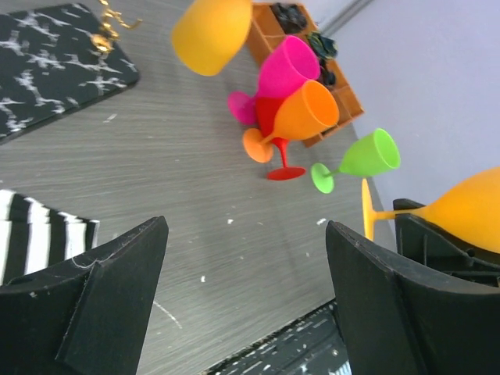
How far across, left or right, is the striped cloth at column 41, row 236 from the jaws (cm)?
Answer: 22.9 cm to the left
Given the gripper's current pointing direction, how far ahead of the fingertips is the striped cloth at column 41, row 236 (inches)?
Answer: 3.5 in
